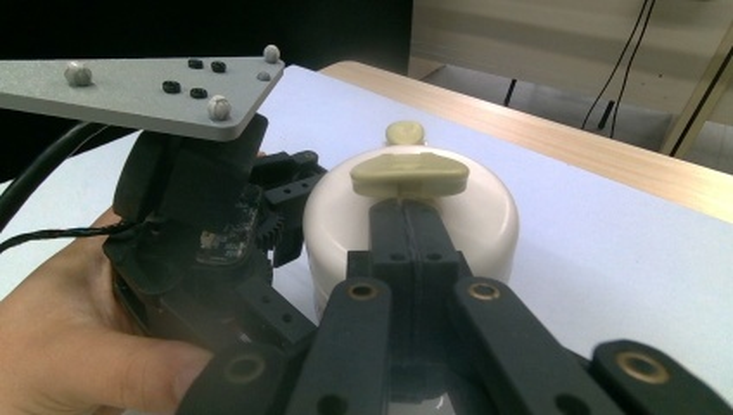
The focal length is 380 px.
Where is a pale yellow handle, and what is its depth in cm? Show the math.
Position in the image: (410, 175)
Edges: (351, 176), (467, 176)
Size in pixels = 467 - 351 = 116 px
Actual size ≈ 3.1 cm
Depth = focal length * actual size / size in pixels = 380 * 3.1 / 116 = 10.2 cm
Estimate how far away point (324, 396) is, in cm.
4.7
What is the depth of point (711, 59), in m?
1.038
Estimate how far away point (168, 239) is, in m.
0.123
